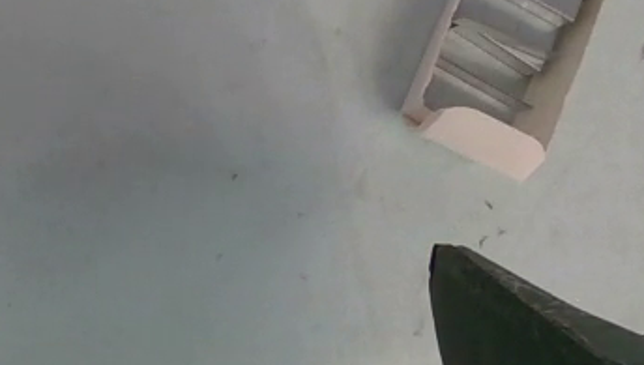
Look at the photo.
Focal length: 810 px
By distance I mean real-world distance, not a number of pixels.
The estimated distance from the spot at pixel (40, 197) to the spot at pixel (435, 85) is 9.2 cm.
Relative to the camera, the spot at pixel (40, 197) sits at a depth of 16.2 cm.
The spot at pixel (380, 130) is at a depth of 18.9 cm.
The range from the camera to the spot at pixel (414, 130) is 19.0 cm.
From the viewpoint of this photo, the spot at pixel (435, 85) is 19.0 cm away.
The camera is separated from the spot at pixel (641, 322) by 21.4 cm.
